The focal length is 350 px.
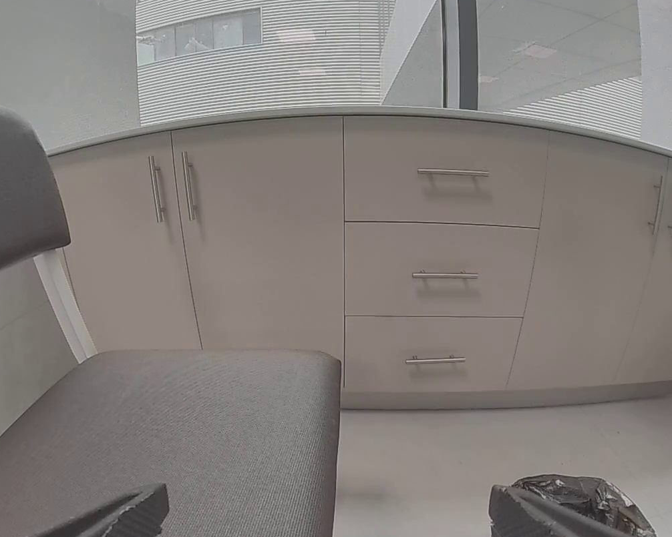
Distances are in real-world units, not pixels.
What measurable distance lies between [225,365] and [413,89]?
1120 millimetres

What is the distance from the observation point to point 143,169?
708 millimetres

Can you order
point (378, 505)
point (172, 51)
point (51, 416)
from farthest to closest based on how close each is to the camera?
point (172, 51) > point (378, 505) > point (51, 416)

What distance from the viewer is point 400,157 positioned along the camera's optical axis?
0.700m

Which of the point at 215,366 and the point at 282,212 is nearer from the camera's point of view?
the point at 215,366

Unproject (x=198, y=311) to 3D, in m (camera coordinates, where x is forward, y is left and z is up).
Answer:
(0.816, 0.342, -0.102)

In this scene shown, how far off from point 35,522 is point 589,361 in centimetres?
116.3

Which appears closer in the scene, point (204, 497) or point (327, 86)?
point (204, 497)

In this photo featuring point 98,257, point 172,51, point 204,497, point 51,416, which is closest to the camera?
point 204,497

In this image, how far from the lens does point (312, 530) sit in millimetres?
199

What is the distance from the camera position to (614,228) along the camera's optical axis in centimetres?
72.0

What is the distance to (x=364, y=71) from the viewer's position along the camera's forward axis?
1126 mm

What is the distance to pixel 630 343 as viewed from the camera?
805 mm

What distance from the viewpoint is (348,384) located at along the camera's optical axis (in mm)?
868

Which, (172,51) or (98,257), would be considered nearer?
(98,257)

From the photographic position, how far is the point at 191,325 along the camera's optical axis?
32.51 inches

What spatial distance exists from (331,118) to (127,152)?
45.5cm

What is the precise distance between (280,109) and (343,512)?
33.73 inches

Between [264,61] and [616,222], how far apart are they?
1173mm

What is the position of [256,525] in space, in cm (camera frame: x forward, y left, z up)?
(19.6, 5.5, -17.7)

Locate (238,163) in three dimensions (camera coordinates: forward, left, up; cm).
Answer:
(71.1, 20.2, 22.4)

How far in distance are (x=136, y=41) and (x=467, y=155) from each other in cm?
127.1

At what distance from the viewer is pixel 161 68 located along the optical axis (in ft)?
3.708
